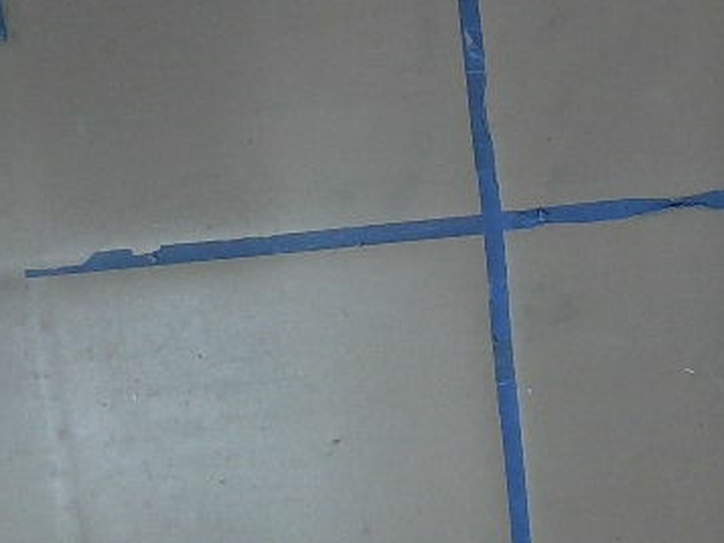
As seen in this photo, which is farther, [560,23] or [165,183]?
[165,183]

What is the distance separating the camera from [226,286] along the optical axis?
50.3 cm

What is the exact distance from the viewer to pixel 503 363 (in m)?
0.490

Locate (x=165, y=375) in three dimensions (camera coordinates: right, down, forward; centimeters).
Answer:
(-10.6, 5.6, 51.7)

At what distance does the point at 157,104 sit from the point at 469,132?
162 mm

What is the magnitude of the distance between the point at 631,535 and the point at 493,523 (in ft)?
0.242

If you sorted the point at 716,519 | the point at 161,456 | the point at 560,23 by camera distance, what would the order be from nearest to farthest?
1. the point at 560,23
2. the point at 716,519
3. the point at 161,456

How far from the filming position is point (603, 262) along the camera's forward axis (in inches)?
18.62

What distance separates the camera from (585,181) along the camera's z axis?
467 mm

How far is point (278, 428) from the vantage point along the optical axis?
514 mm

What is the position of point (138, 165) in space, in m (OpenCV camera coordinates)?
(-0.116, -0.056, 0.497)

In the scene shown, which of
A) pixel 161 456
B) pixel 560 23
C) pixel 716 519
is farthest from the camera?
pixel 161 456

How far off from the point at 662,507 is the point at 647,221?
15.4cm

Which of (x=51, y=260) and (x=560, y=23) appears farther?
(x=51, y=260)

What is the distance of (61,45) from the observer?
491 mm

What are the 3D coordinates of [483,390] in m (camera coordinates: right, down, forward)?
(0.064, 0.063, 0.494)

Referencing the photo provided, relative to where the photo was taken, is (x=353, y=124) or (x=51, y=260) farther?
(x=51, y=260)

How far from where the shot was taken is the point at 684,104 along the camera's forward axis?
453 mm

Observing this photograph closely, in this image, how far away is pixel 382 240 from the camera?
487mm

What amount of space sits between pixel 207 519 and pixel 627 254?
0.270 m

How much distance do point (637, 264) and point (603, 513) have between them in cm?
13.6

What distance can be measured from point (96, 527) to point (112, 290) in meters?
0.136

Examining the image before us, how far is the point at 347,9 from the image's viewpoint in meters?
0.468
